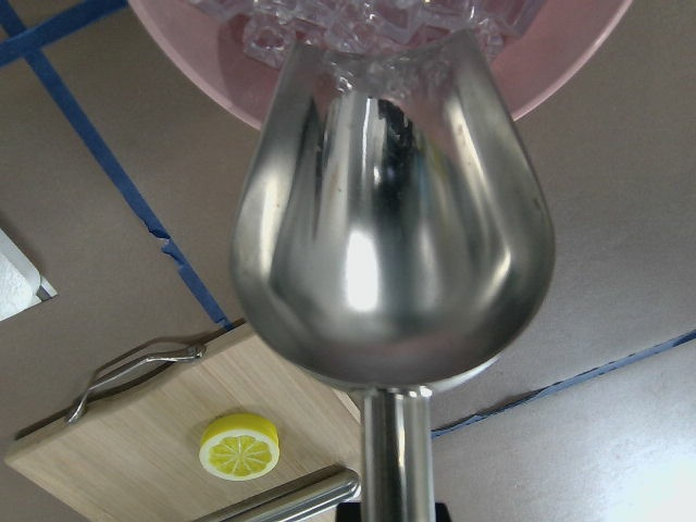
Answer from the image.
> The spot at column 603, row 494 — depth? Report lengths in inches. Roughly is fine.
21in.
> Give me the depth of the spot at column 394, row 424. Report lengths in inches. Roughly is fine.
4in.
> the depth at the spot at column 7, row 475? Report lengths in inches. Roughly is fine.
16in.
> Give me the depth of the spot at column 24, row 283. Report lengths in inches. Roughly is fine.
12in.
